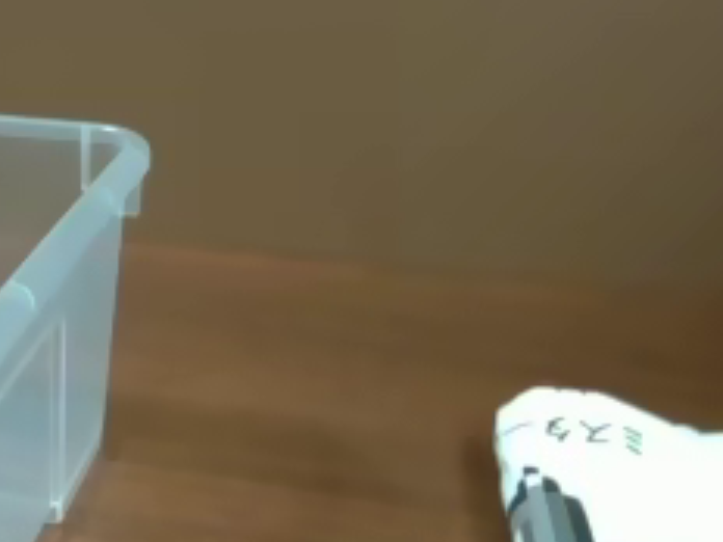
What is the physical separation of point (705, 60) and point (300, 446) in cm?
29.5

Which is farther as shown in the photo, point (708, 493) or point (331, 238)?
point (331, 238)

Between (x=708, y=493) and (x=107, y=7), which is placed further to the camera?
(x=107, y=7)

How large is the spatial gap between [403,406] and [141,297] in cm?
16.7

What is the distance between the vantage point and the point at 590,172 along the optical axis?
1.930 feet

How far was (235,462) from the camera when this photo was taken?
1.421 ft

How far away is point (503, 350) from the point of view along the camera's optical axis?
21.61 inches

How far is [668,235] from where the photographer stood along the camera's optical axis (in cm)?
60.6

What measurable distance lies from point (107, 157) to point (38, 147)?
0.033m

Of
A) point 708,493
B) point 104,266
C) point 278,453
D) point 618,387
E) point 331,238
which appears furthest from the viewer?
point 331,238

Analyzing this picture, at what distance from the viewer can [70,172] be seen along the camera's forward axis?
0.414 metres

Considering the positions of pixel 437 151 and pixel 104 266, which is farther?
pixel 437 151

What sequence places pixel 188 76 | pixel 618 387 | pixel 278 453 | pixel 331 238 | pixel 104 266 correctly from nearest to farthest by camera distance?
pixel 104 266, pixel 278 453, pixel 618 387, pixel 188 76, pixel 331 238

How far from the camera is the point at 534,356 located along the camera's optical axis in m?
0.549

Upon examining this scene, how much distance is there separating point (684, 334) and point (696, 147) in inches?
4.00

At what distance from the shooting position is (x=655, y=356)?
56.2cm

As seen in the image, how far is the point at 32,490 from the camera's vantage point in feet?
1.152

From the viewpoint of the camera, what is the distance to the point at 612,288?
63.3cm

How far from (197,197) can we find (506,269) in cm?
18.8

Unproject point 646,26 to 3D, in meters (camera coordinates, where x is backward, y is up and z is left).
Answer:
(-0.550, 0.126, -0.143)

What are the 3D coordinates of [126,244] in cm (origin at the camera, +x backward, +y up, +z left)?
(-62.4, 1.7, 14.9)

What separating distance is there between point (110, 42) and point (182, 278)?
0.143 m

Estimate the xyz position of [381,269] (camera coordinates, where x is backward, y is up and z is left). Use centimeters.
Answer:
(-62.3, 0.1, -1.0)
